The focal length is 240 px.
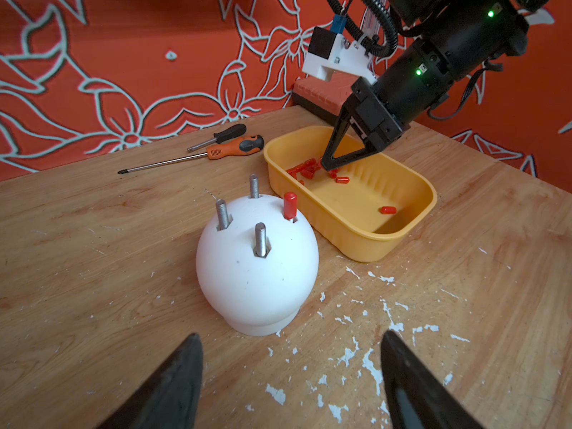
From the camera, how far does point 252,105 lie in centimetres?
62.4

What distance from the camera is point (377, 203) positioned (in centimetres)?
39.8

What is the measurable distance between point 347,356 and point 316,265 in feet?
0.313

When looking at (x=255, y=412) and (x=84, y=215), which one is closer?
(x=255, y=412)

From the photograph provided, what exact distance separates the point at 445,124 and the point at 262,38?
21.00 inches

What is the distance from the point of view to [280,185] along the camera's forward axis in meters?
0.365

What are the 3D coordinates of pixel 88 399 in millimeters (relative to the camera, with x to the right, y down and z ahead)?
(-167, 146, 211)

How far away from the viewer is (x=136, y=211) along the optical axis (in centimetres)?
36.0

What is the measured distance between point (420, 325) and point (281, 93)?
1.981 feet

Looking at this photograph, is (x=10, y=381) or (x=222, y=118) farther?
(x=222, y=118)

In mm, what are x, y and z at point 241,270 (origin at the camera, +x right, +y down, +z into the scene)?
(-34, 40, 185)

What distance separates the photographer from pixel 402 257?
328 millimetres

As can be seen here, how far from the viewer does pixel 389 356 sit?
0.289ft

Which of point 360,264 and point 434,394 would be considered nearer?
point 434,394

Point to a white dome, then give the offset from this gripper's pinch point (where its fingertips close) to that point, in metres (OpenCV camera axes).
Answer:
(256, 271), offset (-0.024, -0.007, 0.089)

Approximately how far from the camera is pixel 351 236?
0.941 ft

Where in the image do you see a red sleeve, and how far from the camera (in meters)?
(290,206), 0.200 meters

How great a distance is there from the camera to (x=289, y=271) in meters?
0.195

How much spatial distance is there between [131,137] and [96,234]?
0.247 meters
